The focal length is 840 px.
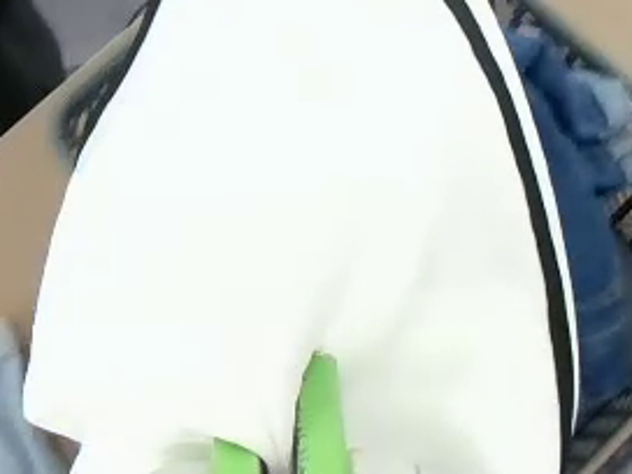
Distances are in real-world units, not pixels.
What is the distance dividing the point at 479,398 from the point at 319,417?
0.053 m

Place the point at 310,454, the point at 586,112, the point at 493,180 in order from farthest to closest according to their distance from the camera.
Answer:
the point at 586,112 > the point at 493,180 > the point at 310,454

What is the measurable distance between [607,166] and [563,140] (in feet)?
0.178

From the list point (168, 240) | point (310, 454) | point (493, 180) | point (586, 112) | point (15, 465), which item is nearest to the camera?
point (310, 454)

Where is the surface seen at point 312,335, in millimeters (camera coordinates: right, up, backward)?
(0, -17, -146)

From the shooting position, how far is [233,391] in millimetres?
133

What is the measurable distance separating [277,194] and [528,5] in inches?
11.44

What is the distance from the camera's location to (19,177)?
0.515 meters

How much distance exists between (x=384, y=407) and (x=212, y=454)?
0.045 metres

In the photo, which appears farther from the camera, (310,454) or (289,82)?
(289,82)

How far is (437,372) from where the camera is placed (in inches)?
6.65

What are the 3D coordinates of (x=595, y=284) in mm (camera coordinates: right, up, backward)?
(131, -24, -380)

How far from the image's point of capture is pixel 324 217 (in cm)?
14.8

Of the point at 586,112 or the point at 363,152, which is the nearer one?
the point at 363,152

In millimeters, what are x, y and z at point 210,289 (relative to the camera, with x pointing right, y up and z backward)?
(-18, -9, -140)

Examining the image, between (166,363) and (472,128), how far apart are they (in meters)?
0.080

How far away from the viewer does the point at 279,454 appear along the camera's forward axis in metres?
0.132

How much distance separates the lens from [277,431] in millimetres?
133

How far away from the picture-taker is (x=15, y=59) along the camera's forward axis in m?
0.701

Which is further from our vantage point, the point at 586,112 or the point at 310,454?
the point at 586,112

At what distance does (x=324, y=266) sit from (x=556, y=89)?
0.232 m

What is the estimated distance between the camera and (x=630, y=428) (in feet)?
1.221

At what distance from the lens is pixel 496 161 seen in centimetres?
17.6
